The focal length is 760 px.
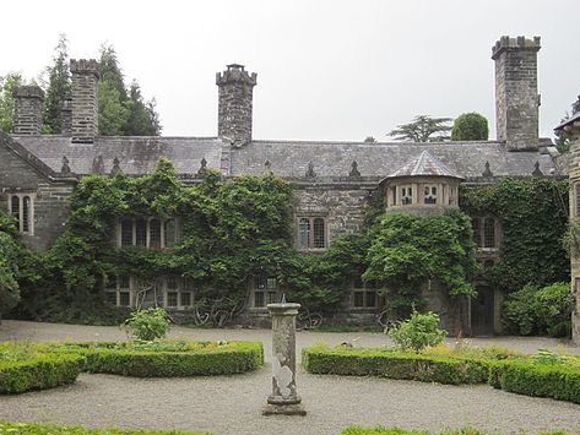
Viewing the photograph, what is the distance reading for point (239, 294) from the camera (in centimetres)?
2880

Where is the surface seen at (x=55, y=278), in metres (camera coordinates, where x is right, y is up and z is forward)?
(-8.55, -2.24, 27.77)

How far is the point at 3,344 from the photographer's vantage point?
53.0 feet

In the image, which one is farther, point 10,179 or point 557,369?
point 10,179

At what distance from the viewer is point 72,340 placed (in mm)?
21299

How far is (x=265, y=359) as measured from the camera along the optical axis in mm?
19020

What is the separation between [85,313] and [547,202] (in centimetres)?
1763

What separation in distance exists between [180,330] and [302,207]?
265 inches

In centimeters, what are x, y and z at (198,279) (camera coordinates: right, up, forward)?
(-350, -238, 2896)

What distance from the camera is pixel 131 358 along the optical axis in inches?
625

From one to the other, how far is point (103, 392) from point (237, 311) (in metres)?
15.2

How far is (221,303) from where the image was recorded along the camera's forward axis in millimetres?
28634

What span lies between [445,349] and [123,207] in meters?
15.0

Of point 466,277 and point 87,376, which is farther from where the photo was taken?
point 466,277

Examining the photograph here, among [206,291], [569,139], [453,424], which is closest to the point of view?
[453,424]

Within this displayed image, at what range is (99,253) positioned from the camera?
2836 cm

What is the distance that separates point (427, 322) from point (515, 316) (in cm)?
1107

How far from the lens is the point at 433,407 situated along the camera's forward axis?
12.6 m

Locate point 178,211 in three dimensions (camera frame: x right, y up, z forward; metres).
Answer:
(-4.24, 0.23, 28.93)

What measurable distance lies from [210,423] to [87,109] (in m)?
23.1

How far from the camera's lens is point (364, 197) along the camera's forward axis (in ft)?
97.0

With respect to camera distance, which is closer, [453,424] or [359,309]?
[453,424]

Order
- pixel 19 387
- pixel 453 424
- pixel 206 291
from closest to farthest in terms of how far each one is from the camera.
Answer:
1. pixel 453 424
2. pixel 19 387
3. pixel 206 291
